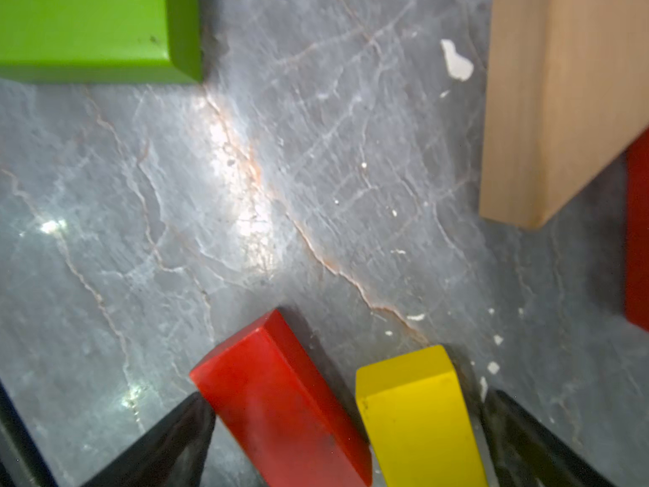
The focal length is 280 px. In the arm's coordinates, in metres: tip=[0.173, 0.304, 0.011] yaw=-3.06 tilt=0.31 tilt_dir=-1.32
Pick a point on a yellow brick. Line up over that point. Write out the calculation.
Yellow brick: at (420, 420)
Going straight down, the gripper lands at: (350, 405)
Error right in the picture ≈ 0.021 m
Error up in the picture ≈ 0.004 m
Picture right, in the arm's axes = (cos(yaw), sin(yaw)) = (cos(-3.06), sin(-3.06)) = (-0.997, -0.082)
Picture up, in the arm's axes = (-sin(yaw), cos(yaw)) = (0.082, -0.997)
Move = error right * picture right + error up * picture up = 0.021 * (-0.997, -0.082) + 0.004 * (0.082, -0.997) = (-0.021, -0.006) m
Target = tip + move = (0.173, 0.304) + (-0.021, -0.006) = (0.152, 0.298) m
Distance to move = sqrt((-0.021)^2 + (-0.006)^2) = 0.022 m
Lined up already (within 0.02 m)? 0.022 >= 0.02, so no
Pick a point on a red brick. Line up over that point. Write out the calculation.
Red brick: at (280, 403)
Going straight down, the gripper lands at: (350, 405)
Error right in the picture ≈ -0.019 m
Error up in the picture ≈ 0.008 m
Picture right, in the arm's axes = (cos(yaw), sin(yaw)) = (cos(-3.06), sin(-3.06)) = (-0.997, -0.082)
Picture up, in the arm's axes = (-sin(yaw), cos(yaw)) = (0.082, -0.997)
Move = error right * picture right + error up * picture up = -0.019 * (-0.997, -0.082) + 0.008 * (0.082, -0.997) = (0.020, -0.006) m
Target = tip + move = (0.173, 0.304) + (0.020, -0.006) = (0.193, 0.298) m
Distance to move = sqrt(0.020^2 + (-0.006)^2) = 0.021 m
Lined up already (within 0.02 m)? 0.021 >= 0.02, so no
